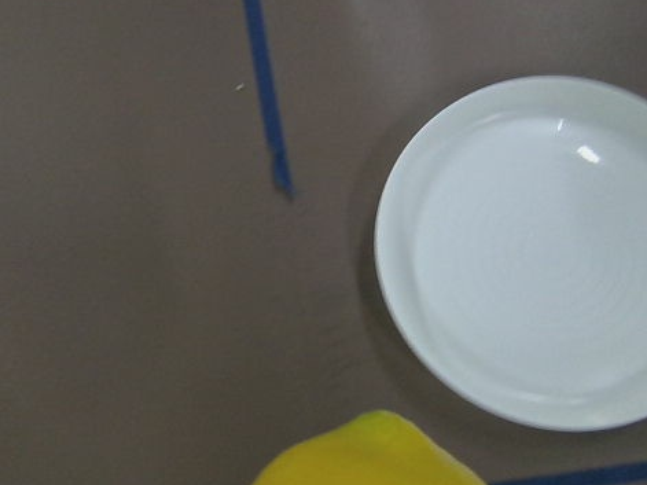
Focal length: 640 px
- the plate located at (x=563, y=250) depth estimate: 0.337 meters
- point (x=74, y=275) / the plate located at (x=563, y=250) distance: 0.264 meters
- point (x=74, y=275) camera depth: 0.349 meters
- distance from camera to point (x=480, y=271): 0.336 meters
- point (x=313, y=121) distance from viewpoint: 0.359 meters
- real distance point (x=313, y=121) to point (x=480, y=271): 0.123 meters
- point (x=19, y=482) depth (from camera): 0.332 meters
